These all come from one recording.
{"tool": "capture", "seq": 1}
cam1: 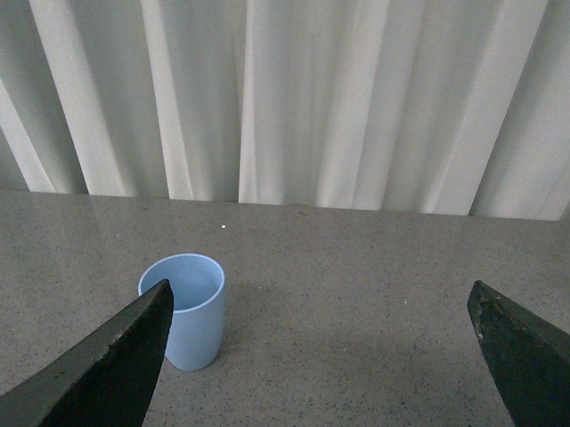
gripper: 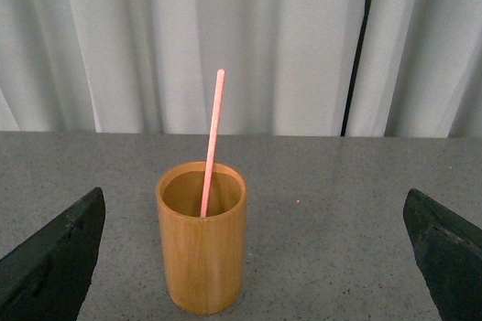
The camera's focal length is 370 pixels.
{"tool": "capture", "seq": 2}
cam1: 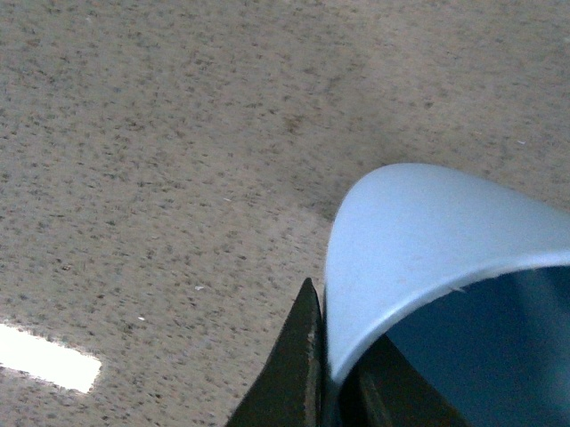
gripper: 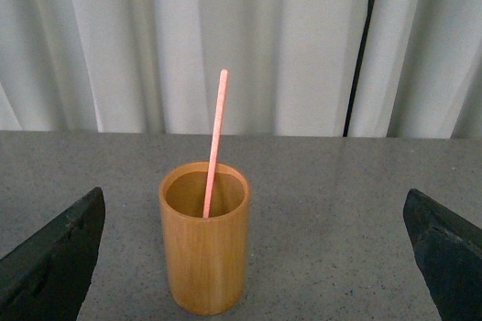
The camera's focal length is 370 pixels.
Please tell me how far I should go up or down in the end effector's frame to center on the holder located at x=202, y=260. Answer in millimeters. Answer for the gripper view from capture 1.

196 mm down.

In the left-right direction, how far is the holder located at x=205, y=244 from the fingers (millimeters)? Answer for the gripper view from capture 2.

19 mm to the left.

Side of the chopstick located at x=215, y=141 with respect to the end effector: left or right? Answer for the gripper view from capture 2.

Left.

